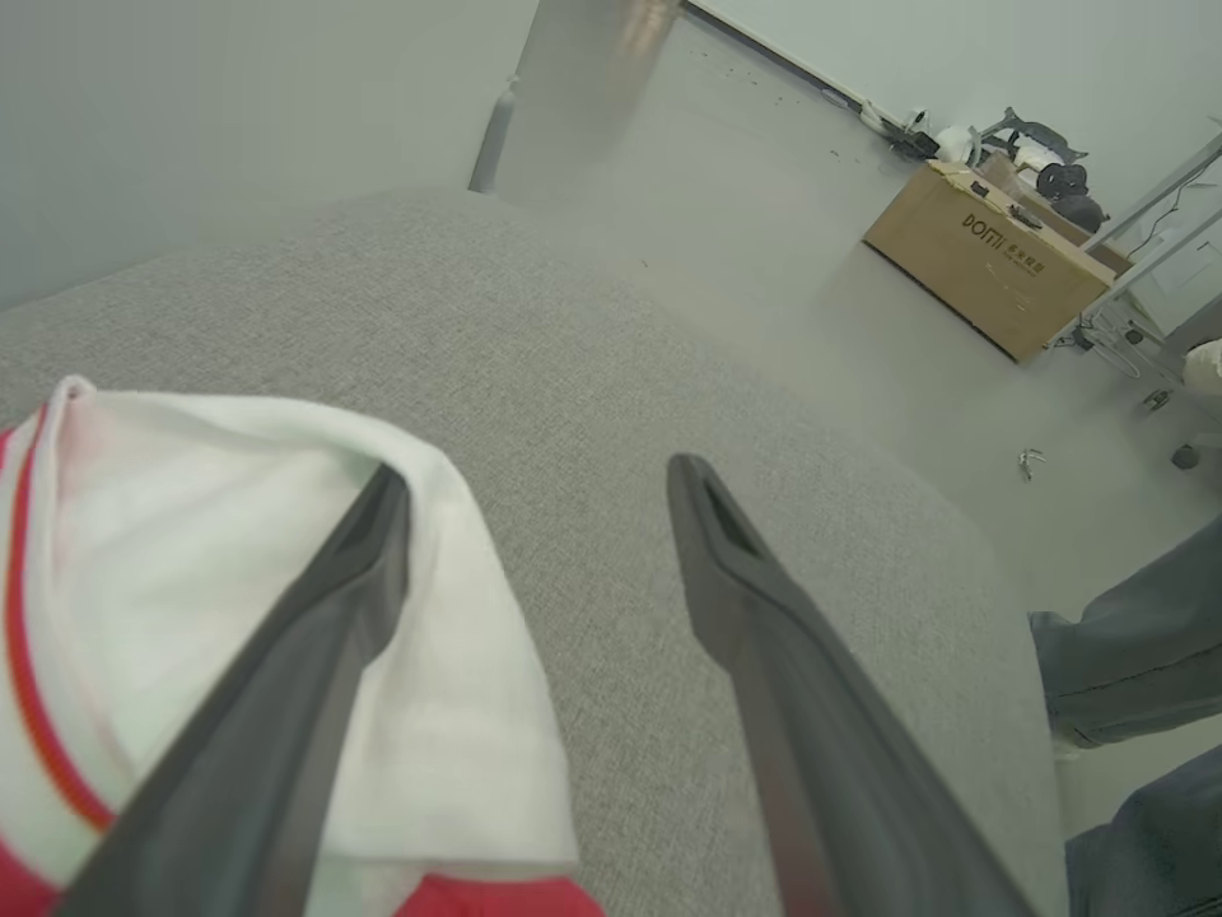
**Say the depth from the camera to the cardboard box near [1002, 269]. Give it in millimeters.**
1534mm.

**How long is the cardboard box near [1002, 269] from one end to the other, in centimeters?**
I'd say 52.2cm.

